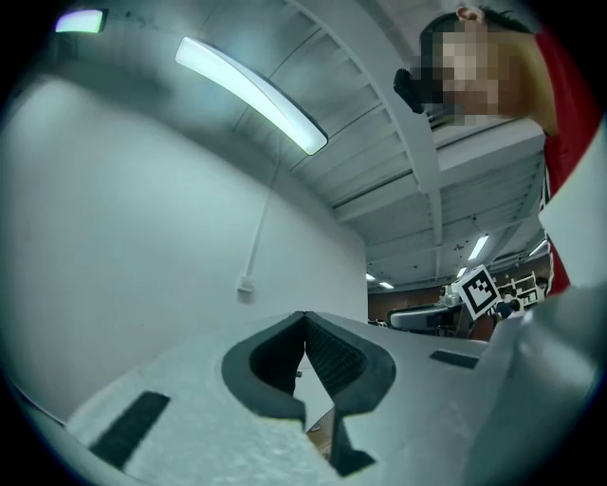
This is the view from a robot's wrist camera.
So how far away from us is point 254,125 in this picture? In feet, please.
roughly 3.5 feet
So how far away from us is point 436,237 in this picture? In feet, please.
roughly 6.6 feet
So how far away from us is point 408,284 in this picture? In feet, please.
roughly 15.0 feet
